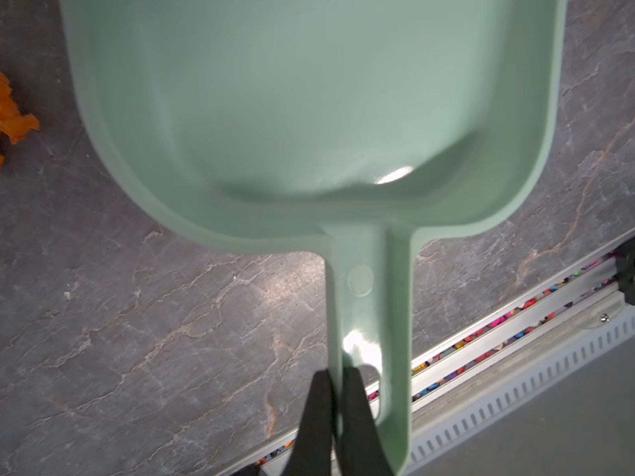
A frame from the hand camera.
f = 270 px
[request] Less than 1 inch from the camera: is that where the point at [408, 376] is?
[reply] no
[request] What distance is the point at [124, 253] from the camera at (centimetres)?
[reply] approx. 19.3 centimetres
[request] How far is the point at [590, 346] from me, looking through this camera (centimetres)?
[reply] approx. 28.7 centimetres
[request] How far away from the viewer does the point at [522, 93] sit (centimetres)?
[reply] approx. 9.6 centimetres
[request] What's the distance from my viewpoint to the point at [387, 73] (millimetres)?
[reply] approx. 101 millimetres
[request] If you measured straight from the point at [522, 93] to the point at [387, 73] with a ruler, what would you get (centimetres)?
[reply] approx. 5.1 centimetres
